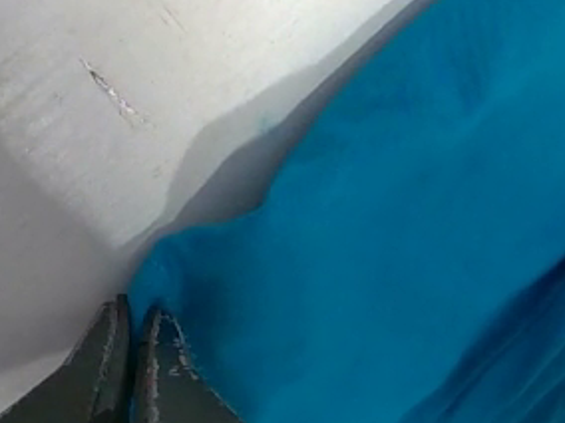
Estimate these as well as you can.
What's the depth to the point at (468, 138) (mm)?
179 mm
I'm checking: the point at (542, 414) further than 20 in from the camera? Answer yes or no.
No
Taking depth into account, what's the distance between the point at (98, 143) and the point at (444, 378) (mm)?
123 mm
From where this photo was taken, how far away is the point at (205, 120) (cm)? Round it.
14 cm
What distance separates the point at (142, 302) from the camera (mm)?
148 mm
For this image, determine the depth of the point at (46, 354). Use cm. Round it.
14 cm
